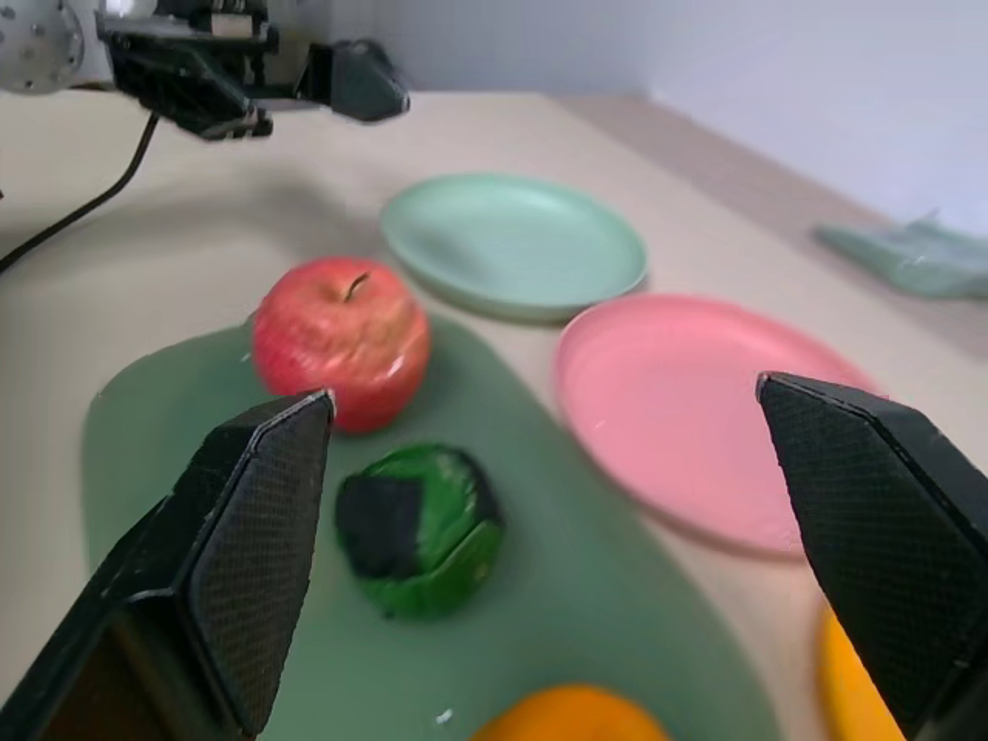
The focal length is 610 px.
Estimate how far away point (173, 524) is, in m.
0.06
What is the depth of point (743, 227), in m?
0.57
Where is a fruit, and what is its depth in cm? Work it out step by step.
Pixel: (341, 328)
Edges: (267, 296), (422, 379)
Size in the image = sqrt((422 - 267)^2 + (379 - 296)^2) = 176 px
Actual size ≈ 7.5 cm
Depth = focal length * actual size / size in the image = 610 * 7.5 / 176 = 26.0 cm
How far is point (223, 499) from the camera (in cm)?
6.4
